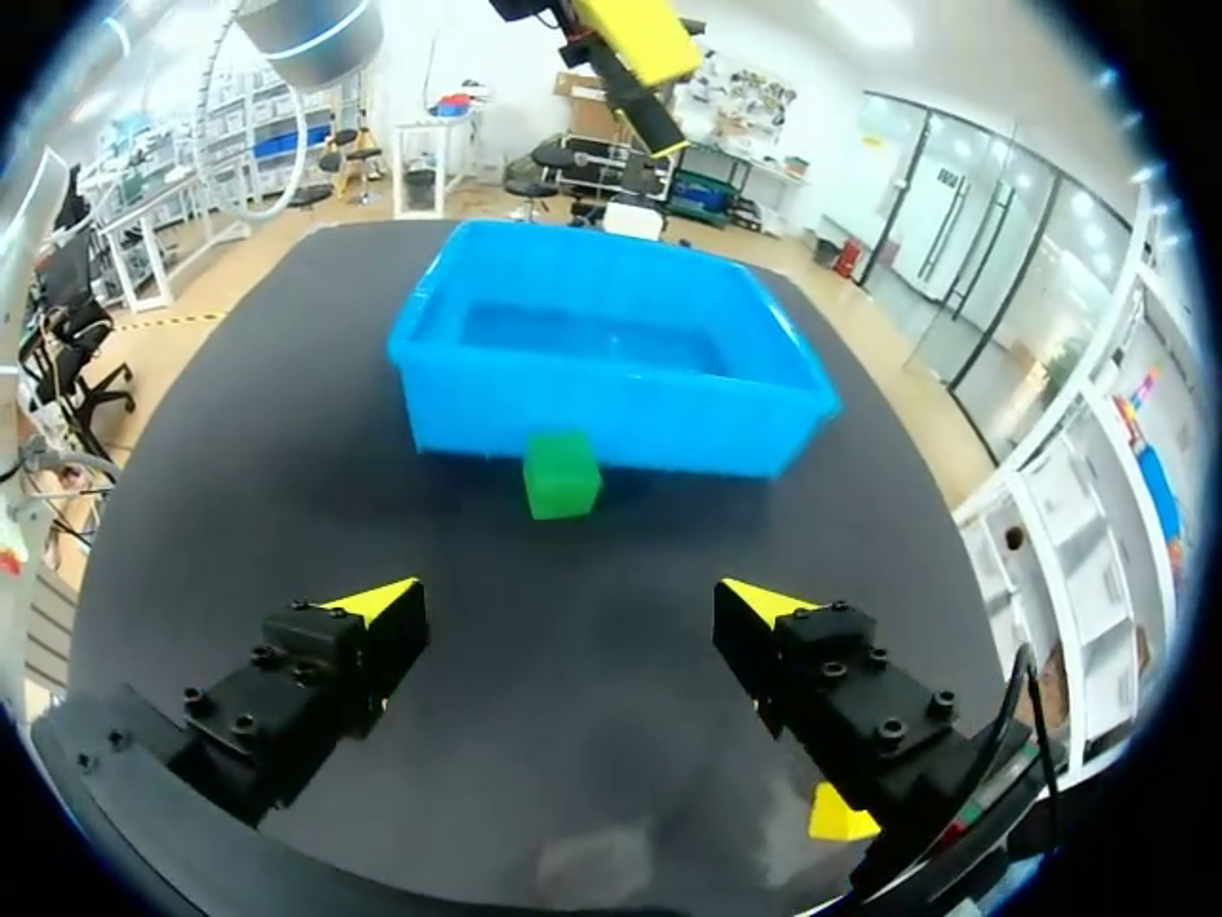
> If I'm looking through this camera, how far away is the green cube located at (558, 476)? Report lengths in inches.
7.1 inches.
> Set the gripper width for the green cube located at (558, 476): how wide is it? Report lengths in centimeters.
3.5 centimeters.
